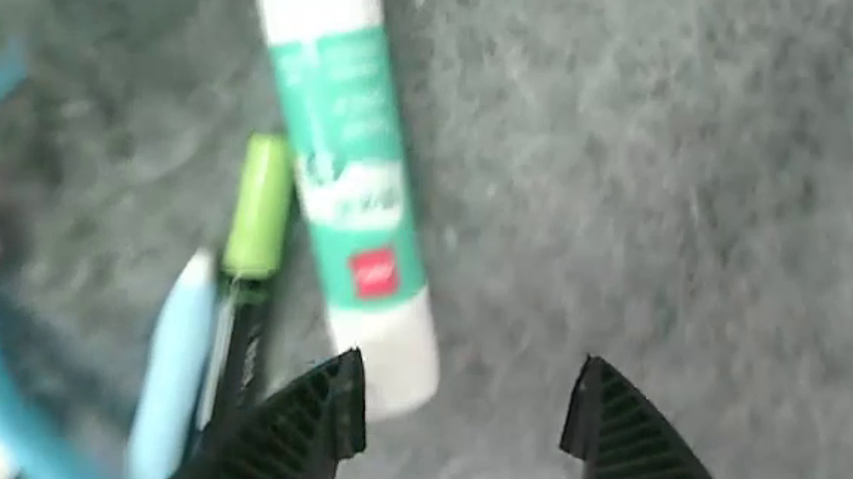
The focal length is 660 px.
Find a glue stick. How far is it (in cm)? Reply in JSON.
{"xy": [343, 197], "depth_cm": 11.7}
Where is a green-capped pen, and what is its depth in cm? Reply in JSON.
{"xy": [255, 210], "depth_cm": 12.5}
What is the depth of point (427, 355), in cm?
13.1
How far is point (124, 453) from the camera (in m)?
0.147
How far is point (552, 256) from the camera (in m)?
0.144
